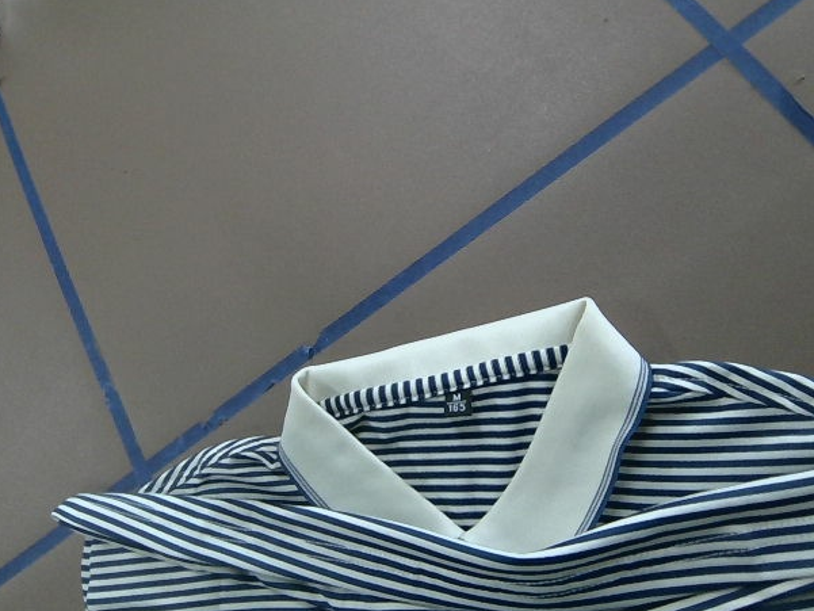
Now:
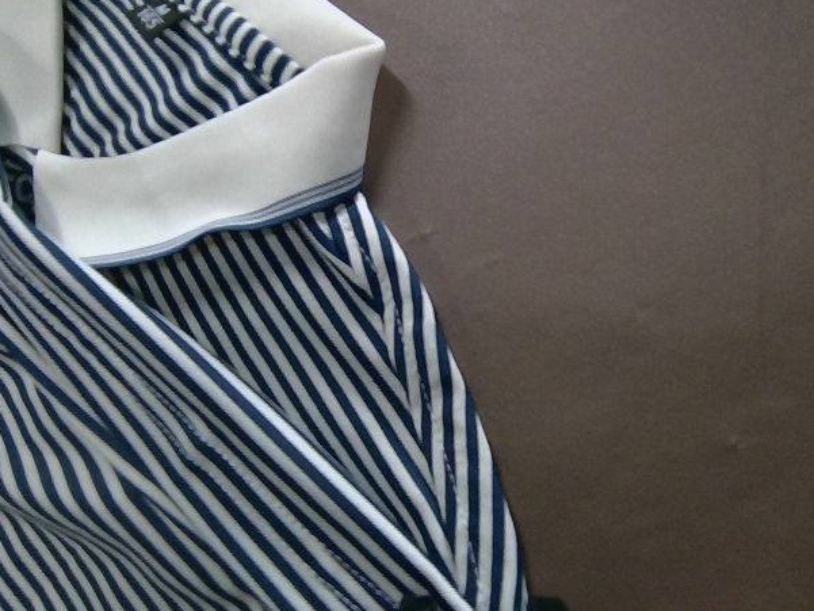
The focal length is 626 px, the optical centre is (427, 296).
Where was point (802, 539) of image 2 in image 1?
out of view
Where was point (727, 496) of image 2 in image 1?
out of view
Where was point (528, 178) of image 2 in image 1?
out of view
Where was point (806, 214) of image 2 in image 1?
out of view
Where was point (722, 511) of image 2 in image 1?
out of view
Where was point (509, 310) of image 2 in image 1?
out of view
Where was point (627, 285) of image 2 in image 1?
out of view
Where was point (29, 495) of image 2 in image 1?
out of view
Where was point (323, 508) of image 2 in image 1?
out of view
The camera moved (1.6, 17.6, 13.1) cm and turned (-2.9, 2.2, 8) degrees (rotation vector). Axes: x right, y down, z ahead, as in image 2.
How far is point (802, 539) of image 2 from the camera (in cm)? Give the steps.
Match in image 1: out of view, so can't triangulate
Depth ≈ 13.6 cm
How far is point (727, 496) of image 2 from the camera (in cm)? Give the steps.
Match in image 1: out of view, so can't triangulate
Depth ≈ 14.2 cm
